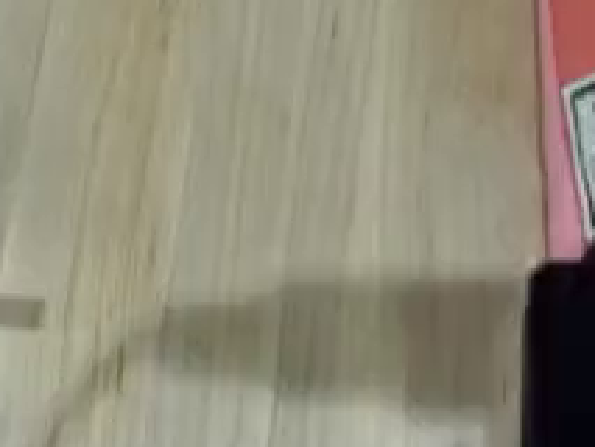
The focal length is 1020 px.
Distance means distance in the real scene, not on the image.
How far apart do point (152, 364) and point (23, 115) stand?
0.255ft

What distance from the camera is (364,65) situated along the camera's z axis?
0.914 ft

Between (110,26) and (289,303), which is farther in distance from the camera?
(110,26)

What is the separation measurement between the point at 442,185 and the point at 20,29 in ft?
0.415

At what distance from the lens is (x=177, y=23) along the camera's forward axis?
0.292m

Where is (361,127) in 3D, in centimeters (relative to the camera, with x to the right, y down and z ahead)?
(1.7, -2.6, 27.6)

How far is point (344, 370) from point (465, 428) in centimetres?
3.4

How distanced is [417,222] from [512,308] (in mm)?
34

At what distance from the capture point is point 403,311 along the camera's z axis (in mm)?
266

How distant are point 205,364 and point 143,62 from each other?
3.32 inches

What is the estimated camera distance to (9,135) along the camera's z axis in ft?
0.973

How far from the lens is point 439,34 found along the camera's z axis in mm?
276

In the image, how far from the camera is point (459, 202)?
0.876ft

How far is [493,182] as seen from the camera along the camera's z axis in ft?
0.873

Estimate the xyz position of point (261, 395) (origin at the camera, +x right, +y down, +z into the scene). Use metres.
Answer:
(-0.008, 0.043, 0.271)

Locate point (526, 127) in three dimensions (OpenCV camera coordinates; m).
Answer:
(0.061, -0.026, 0.266)

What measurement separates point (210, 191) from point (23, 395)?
0.227ft

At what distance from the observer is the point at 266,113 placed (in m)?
0.282

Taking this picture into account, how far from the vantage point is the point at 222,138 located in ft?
0.931

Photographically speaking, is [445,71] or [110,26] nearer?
[445,71]
